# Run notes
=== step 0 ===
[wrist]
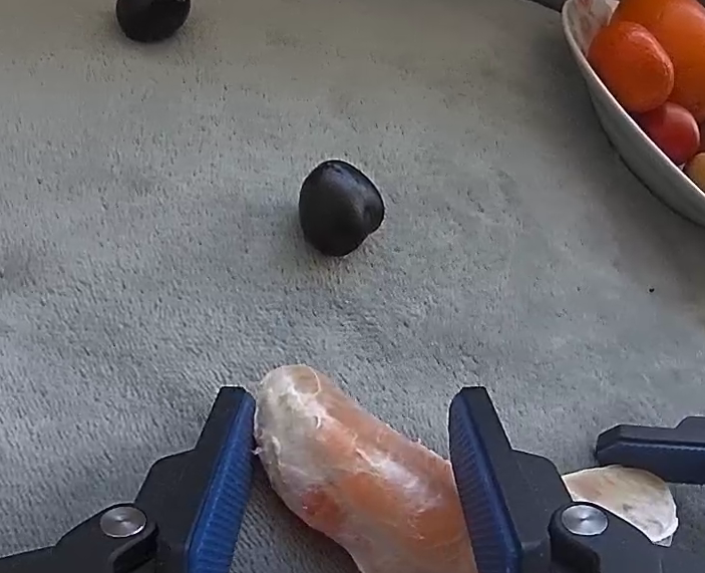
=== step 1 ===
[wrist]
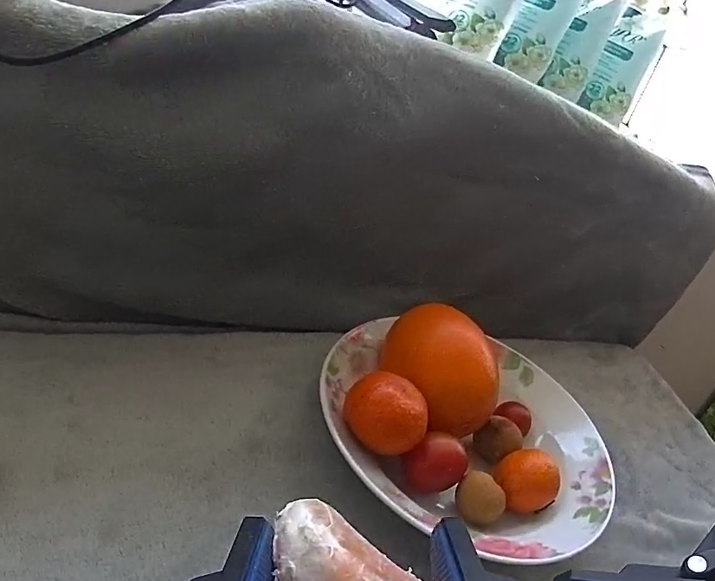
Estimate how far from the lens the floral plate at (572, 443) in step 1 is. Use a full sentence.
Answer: The depth of the floral plate at (572, 443) in step 1 is 0.302 m.
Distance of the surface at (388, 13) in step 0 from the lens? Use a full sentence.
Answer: Relative to the camera, the surface at (388, 13) in step 0 sits at a depth of 0.250 m.
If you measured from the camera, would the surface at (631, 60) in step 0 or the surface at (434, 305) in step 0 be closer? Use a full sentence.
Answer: The nearer to the camera, of the surface at (631, 60) in step 0 and the surface at (434, 305) in step 0, is the surface at (434, 305) in step 0.
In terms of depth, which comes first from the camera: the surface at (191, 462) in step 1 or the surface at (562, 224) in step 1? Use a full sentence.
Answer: For the surface at (191, 462) in step 1 versus the surface at (562, 224) in step 1, closer to the camera is the surface at (191, 462) in step 1.
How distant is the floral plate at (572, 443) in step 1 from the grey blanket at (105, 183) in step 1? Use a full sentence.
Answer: Measured in 3D, the distance from the grey blanket at (105, 183) in step 1 to the floral plate at (572, 443) in step 1 is 0.302 m.
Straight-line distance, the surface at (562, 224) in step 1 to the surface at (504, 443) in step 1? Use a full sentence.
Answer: The vector from the surface at (562, 224) in step 1 to the surface at (504, 443) in step 1 has a length of 0.181 m.
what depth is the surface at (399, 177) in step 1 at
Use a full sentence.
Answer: Seen from the camera, the surface at (399, 177) in step 1 lies at a depth of 0.300 m.
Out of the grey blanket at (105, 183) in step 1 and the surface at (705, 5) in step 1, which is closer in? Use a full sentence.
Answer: When the grey blanket at (105, 183) in step 1 and the surface at (705, 5) in step 1 are compared by distance to the camera, the closer is the grey blanket at (105, 183) in step 1.
